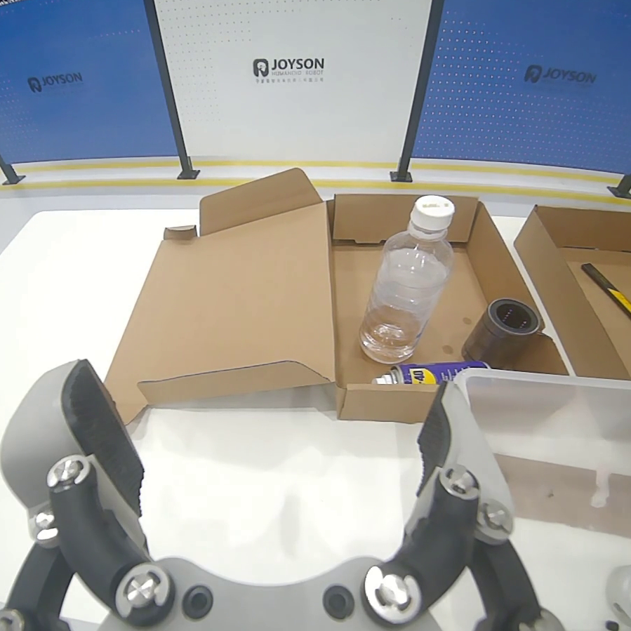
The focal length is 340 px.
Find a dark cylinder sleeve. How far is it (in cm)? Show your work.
Pixel: (509, 323)
Edges: (479, 321), (522, 349)
Apparent size = sqrt((522 - 479)^2 + (349 - 321)^2) = 51 px
Actual size: about 5.0 cm
Distance from the camera = focal length * actual size / apparent size = 340 * 5.0 / 51 = 33.3 cm
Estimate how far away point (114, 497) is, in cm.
8.7
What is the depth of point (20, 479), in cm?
8.8
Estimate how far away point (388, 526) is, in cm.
29.7
